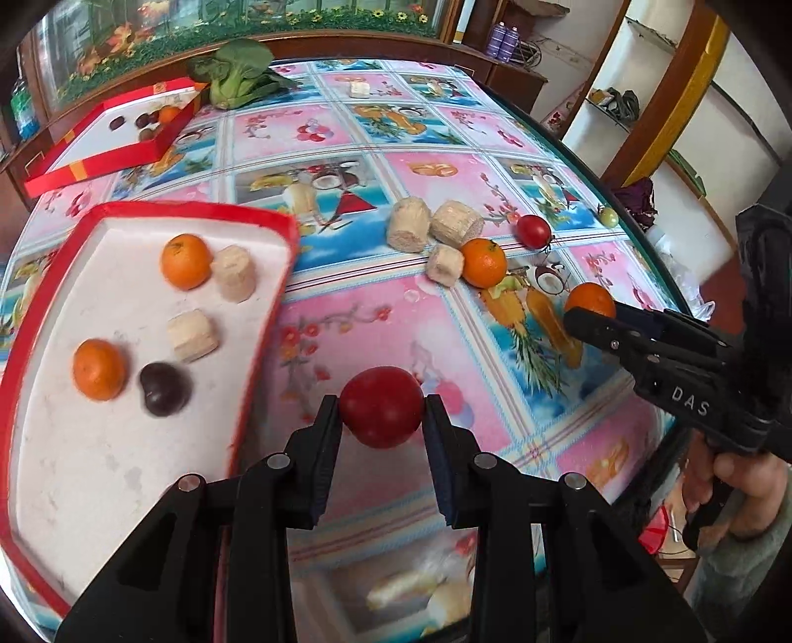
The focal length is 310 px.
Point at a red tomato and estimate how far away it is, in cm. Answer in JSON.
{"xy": [381, 413], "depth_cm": 10.2}
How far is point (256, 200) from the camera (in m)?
0.216
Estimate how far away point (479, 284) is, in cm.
19.6
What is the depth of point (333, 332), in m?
0.174
